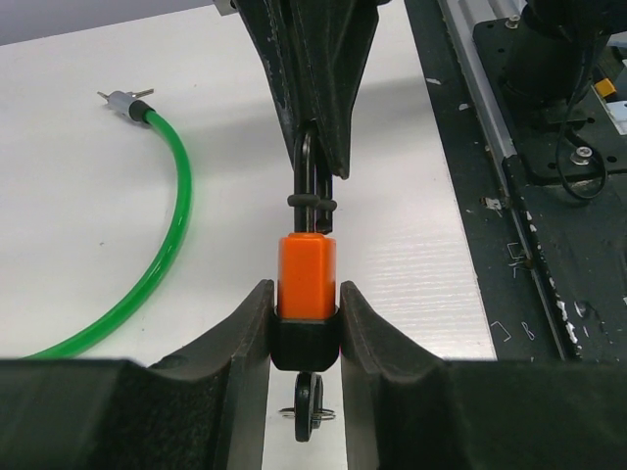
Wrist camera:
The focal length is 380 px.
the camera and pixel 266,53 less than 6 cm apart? Nope.
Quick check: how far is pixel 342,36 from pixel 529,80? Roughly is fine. approx 24 cm
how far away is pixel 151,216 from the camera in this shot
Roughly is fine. It's about 33 cm away.
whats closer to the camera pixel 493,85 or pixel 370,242 Going with pixel 370,242.
